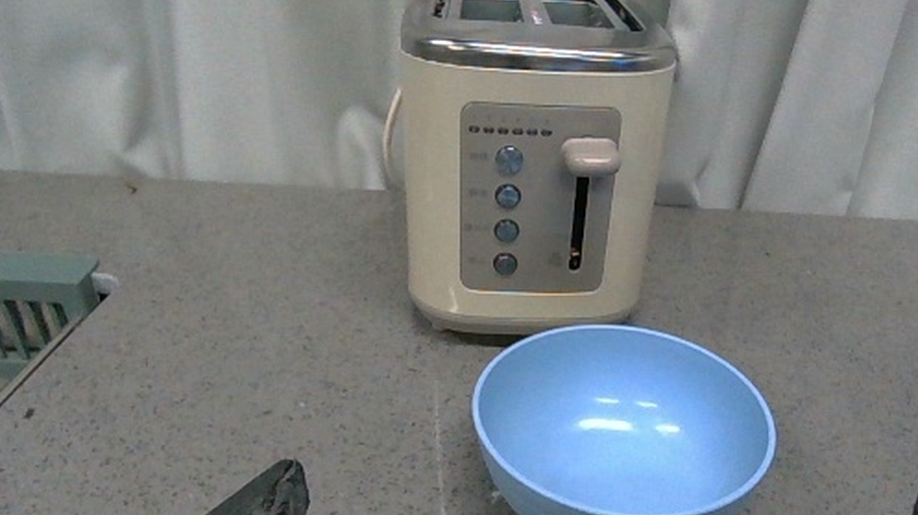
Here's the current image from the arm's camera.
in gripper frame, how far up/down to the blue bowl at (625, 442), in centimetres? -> 17.2 cm down.
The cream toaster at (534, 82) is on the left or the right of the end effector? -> Left.
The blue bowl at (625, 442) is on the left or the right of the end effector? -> Right.
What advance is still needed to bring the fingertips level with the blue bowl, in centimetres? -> 23.9 cm.
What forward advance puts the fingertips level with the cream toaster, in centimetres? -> 32.6 cm.
